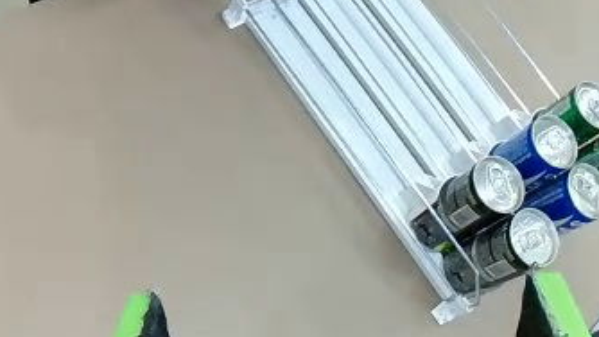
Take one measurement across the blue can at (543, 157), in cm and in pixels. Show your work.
Actual size ~ 4.8 cm
Edges: (524, 131), (555, 175)
Size in the image = sqrt((555 - 524)**2 + (175 - 131)**2) = 54 px
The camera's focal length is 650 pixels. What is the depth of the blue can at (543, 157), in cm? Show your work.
Distance from the camera = focal length * actual size / size in the image = 650 * 4.8 / 54 = 57.8 cm
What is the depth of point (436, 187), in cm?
65.2
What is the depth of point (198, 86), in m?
0.619
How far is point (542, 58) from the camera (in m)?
0.797
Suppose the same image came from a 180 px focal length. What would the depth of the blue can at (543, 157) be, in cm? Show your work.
Distance from the camera = focal length * actual size / size in the image = 180 * 4.8 / 54 = 16.0 cm
